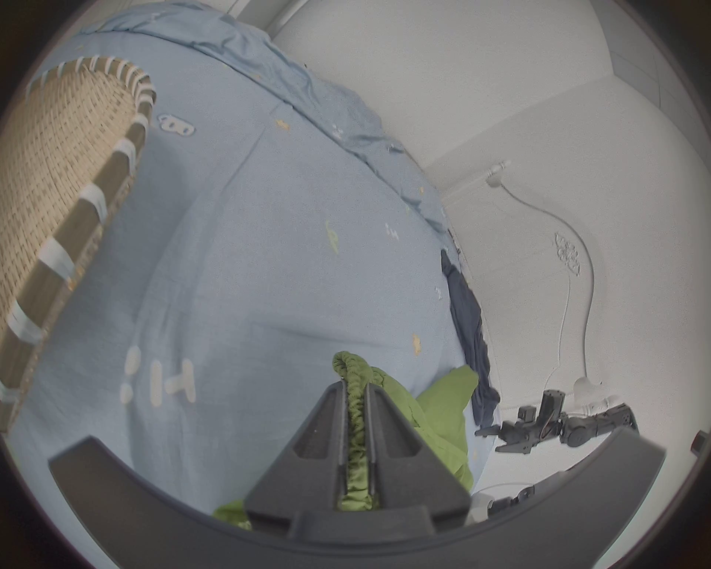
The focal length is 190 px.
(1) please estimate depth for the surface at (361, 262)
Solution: Roughly 28.2 centimetres.
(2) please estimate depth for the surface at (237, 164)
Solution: Roughly 17.3 centimetres.
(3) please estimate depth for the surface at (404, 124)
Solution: Roughly 116.6 centimetres.
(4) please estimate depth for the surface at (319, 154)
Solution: Roughly 30.9 centimetres.
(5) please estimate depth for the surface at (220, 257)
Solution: Roughly 13.5 centimetres.
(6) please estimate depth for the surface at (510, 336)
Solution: Roughly 72.7 centimetres.
